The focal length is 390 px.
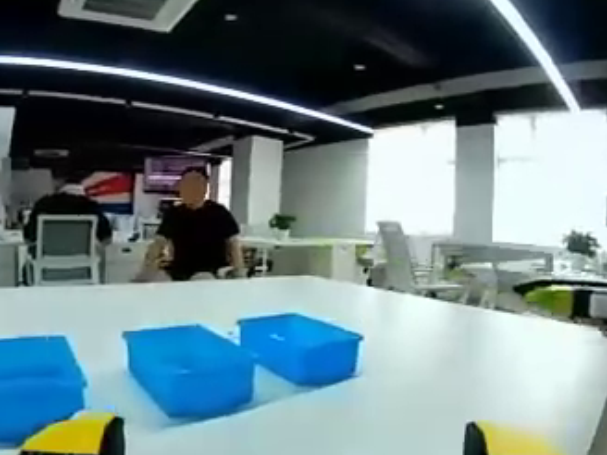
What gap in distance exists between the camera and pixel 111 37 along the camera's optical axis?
2.829 m

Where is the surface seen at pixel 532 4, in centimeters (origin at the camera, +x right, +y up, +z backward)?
(173.7, 169.5, -222.4)

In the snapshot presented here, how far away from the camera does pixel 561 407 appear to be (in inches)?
14.81

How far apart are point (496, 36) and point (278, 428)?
3529 mm

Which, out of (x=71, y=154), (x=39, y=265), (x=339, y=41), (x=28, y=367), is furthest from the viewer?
(x=71, y=154)

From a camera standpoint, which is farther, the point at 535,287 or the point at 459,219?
the point at 459,219

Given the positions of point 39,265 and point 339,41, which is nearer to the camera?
point 39,265

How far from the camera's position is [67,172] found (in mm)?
4398

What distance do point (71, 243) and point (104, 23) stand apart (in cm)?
180.3

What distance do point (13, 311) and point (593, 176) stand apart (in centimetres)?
502.7

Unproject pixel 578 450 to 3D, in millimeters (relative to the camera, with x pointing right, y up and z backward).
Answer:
(285, -220, -275)

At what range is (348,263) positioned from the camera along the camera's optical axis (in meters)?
4.635

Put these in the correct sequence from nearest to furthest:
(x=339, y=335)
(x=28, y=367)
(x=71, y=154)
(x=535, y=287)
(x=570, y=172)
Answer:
(x=535, y=287)
(x=28, y=367)
(x=339, y=335)
(x=570, y=172)
(x=71, y=154)

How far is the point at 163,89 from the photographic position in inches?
170.74

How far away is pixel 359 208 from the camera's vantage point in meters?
5.185

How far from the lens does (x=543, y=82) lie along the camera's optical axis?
10.673ft

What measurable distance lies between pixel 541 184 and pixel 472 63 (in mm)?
1773

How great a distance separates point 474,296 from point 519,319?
1555 millimetres

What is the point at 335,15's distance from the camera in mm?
2750

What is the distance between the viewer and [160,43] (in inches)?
120.54

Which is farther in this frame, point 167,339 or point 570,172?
point 570,172

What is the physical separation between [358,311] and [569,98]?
407.1 centimetres

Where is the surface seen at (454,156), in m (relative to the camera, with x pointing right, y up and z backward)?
(2.009, 0.957, -4.881)
